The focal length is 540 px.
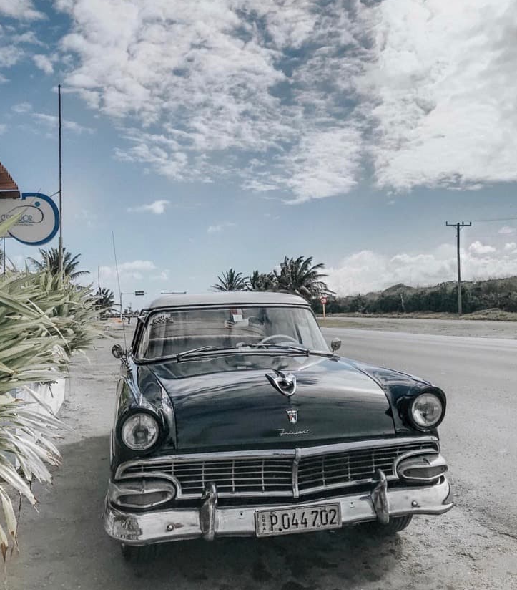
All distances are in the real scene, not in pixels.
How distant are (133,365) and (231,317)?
2.77 feet

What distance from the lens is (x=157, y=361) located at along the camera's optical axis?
3908 millimetres

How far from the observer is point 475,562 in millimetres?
3141

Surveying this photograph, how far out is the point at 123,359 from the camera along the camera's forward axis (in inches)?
182

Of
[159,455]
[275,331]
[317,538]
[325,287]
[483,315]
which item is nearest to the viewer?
[159,455]

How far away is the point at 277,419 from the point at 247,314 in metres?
1.57

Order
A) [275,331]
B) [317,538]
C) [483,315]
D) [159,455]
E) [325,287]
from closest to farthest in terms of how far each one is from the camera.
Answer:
1. [159,455]
2. [317,538]
3. [275,331]
4. [483,315]
5. [325,287]

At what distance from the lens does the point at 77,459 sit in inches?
209

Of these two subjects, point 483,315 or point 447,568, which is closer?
point 447,568

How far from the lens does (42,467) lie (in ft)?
10.9

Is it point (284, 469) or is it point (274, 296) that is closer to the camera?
point (284, 469)

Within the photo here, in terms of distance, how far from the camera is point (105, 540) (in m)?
3.51

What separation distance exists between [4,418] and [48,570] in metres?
0.91

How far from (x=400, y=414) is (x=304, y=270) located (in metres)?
59.0

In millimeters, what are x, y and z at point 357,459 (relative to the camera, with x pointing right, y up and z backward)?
(547, -911, -3021)

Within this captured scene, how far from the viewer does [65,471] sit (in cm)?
492

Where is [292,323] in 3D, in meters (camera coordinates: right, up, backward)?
(0.28, -0.23, -4.47)

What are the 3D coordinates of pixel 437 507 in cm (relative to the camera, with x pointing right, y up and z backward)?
(100, -119, -306)

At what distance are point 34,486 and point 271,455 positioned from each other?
271cm

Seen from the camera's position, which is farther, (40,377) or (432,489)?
(40,377)

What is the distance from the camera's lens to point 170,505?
2.76 meters

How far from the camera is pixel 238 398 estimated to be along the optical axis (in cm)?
298

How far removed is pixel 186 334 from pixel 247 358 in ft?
2.08
